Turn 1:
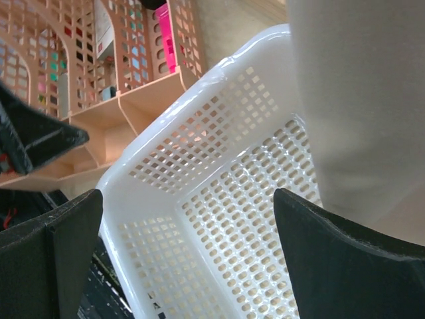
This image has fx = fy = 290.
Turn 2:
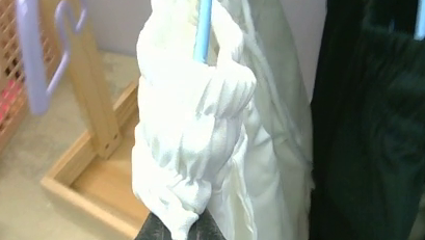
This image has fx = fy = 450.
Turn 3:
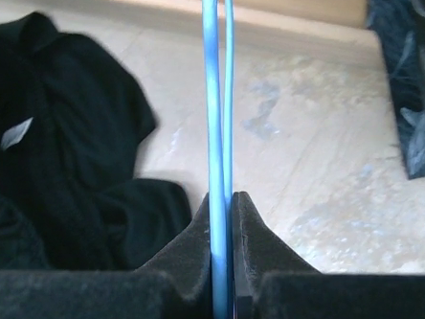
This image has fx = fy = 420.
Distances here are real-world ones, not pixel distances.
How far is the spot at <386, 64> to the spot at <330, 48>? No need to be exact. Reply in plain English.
Approximately 0.05m.
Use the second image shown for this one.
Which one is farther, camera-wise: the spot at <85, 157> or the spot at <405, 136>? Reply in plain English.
That's the spot at <85, 157>.
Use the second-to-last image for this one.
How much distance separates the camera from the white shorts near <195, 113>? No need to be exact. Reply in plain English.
Close to 0.11m.
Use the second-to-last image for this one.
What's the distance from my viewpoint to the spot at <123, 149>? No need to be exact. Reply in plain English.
Depth: 0.70m.
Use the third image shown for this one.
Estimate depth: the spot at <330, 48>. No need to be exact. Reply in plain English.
About 0.38m.
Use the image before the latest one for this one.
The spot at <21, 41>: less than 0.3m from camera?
yep
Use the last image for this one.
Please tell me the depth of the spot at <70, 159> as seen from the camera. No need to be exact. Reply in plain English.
About 0.40m.
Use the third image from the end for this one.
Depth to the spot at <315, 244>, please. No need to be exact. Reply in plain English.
That's 0.10m.
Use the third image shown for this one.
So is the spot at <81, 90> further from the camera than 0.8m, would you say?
nope
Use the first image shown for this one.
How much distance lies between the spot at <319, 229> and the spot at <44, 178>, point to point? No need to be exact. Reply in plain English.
About 0.43m, straight-line.
